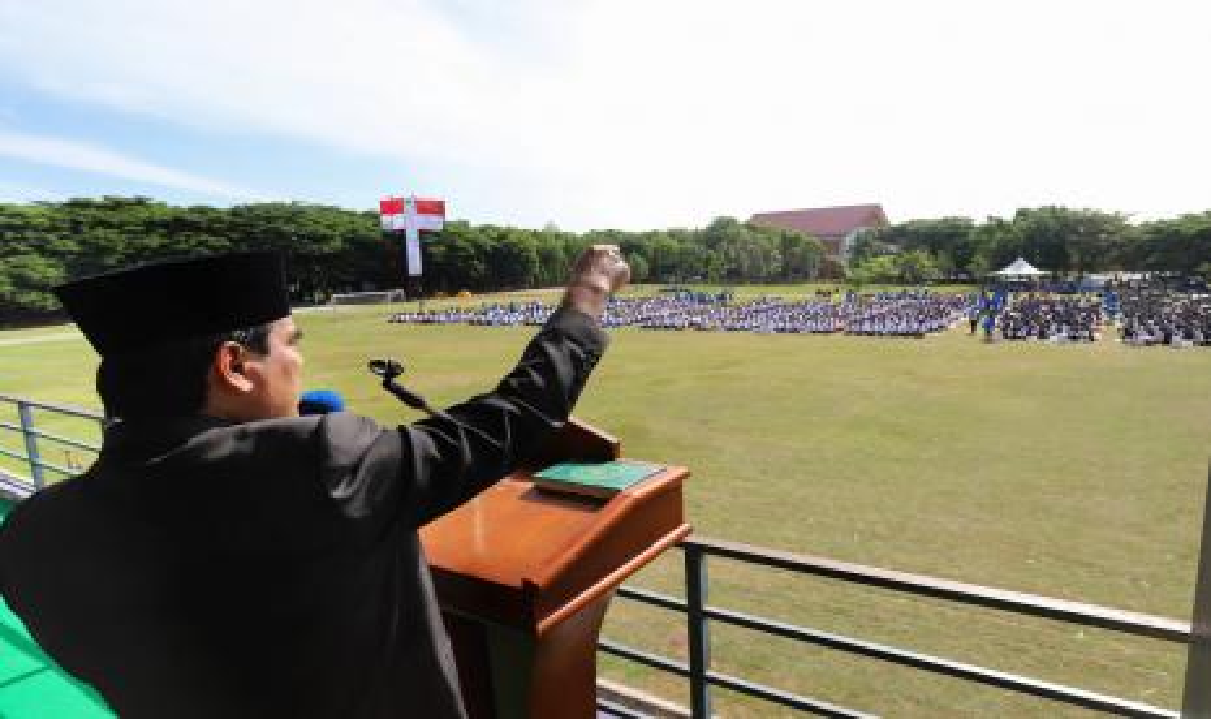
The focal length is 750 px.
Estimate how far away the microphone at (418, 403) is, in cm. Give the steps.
Opposite edges: (386, 358), (480, 436)
True size parallel to the image plane ≈ 20.5 cm
Size in pixels = √((480 − 386)² + (436 − 358)²) = 122 px
Depth = focal length × true size / size in pixels = 750 × 20.5 / 122 = 126.0 cm
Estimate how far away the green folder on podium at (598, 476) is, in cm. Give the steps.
Opposite edges: (531, 478), (665, 470)
True size parallel to the image plane ≈ 28.5 cm
Size in pixels = √((665 − 531)² + (478 − 470)²) = 134 px
Depth = focal length × true size / size in pixels = 750 × 28.5 / 134 = 159.5 cm
